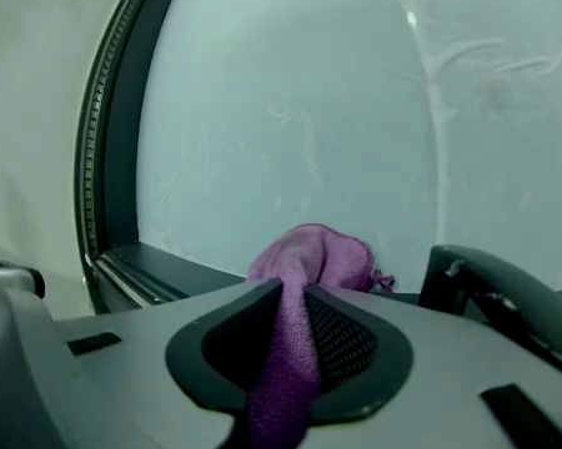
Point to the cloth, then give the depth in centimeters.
(312, 251), 12.8 centimeters

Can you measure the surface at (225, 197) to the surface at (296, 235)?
9.3 centimeters.

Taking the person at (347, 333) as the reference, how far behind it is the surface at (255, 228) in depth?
Not visible.

